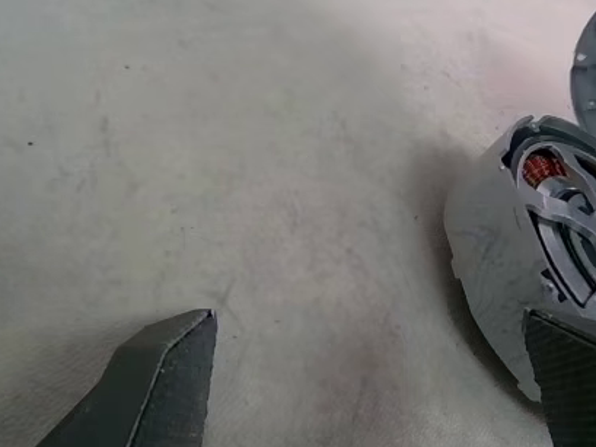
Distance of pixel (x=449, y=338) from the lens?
approximately 0.131 metres

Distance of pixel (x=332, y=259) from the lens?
approximately 0.128 metres

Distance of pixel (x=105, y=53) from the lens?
approximately 0.133 metres

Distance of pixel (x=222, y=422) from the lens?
approximately 0.093 metres

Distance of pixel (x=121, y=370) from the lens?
approximately 0.074 metres

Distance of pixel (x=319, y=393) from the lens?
approximately 0.105 metres

